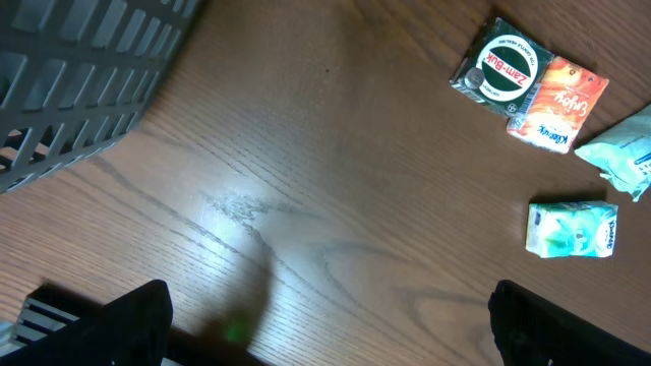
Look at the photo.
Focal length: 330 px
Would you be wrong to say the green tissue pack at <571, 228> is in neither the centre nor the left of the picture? no
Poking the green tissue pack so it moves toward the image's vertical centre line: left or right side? right
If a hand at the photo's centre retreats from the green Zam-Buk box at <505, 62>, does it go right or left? left
